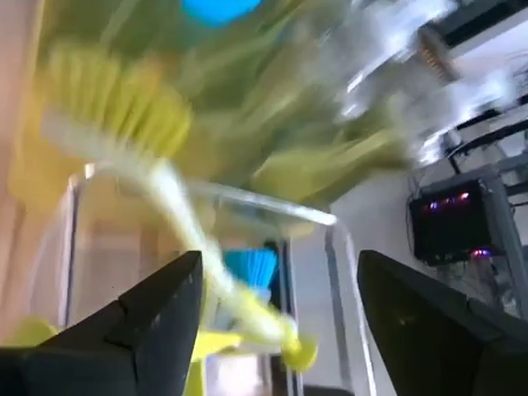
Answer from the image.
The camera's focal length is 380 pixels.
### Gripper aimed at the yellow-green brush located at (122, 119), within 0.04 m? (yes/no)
No

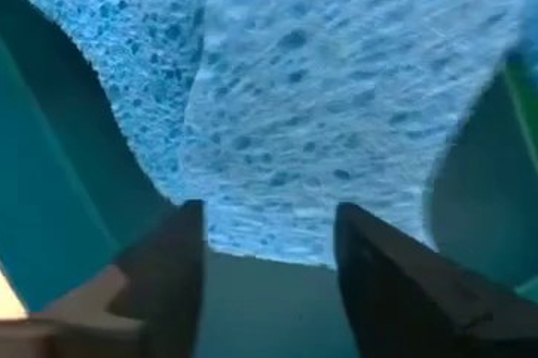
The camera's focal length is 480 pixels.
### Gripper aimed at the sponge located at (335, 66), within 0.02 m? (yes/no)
No

